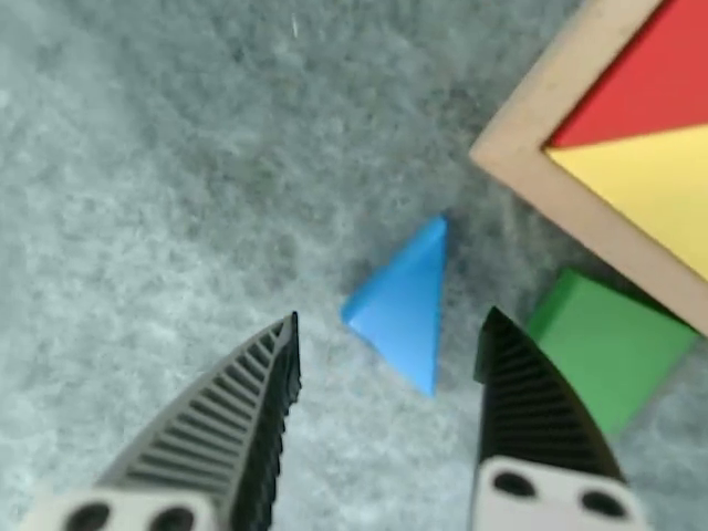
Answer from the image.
Prompt: What's the spatial distance between the green square at (602, 349) and the surface at (287, 129), in meters?
Response: About 0.093 m

Prompt: What is the depth value of the surface at (117, 331), in meters?
Response: About 0.138 m

Prompt: depth from camera for the surface at (261, 397)
Use meters.
Response: About 0.094 m

Prompt: Can you estimate how far the grey worktop at (133, 144) is from the surface at (539, 300), in meters?
Response: About 0.108 m

Prompt: What's the camera depth reading for the wooden tray at (532, 166), in meters?
Response: About 0.108 m

Prompt: Distance of the grey worktop at (133, 144) from the lens, in meters?
Response: About 0.118 m

